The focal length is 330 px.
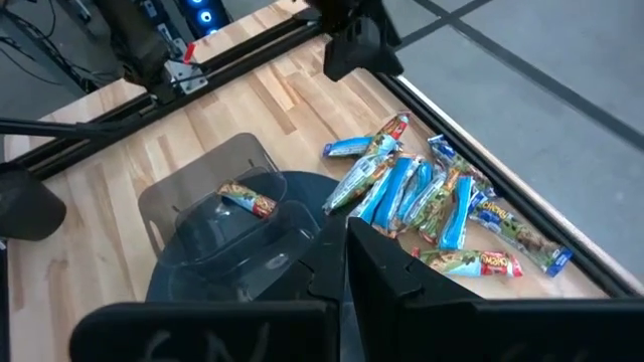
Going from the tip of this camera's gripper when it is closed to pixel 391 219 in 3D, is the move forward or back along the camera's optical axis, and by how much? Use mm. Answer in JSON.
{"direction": "forward", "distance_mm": 347}

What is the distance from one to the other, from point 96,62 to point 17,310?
5.070ft

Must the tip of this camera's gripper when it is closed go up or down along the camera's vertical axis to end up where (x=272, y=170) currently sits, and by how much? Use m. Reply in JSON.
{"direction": "up", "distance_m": 0.033}

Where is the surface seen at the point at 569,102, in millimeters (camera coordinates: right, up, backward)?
(1164, 361, -1520)

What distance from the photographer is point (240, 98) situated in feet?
2.171

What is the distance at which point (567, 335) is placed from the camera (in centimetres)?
3.5

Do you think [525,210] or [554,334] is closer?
[554,334]

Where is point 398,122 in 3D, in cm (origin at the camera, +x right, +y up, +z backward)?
(12.3, 8.9, -51.4)

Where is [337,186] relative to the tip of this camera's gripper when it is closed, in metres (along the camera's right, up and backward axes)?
(0.016, 0.007, -0.392)

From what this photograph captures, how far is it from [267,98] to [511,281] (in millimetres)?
512

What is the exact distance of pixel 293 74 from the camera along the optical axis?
2.206ft

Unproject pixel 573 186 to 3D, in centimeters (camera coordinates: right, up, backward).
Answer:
(102.2, -3.0, -131.4)

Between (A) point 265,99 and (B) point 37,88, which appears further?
(B) point 37,88

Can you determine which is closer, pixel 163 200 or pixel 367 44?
pixel 367 44

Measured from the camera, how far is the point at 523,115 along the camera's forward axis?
152.0 cm

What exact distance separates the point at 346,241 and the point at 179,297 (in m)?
0.393

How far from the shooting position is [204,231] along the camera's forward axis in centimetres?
51.2

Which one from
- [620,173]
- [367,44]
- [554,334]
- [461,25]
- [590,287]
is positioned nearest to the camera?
[554,334]

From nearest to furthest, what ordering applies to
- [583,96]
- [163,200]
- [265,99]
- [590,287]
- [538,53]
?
[590,287]
[163,200]
[265,99]
[583,96]
[538,53]

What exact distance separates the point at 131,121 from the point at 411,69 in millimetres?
1503

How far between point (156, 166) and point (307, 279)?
61.9 cm

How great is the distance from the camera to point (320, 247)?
0.081 m

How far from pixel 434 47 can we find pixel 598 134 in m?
0.890

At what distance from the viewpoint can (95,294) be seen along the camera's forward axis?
19.55 inches

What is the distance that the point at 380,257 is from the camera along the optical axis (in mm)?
76

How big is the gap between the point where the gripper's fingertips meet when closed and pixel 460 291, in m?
0.051

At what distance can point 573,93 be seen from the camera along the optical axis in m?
1.544
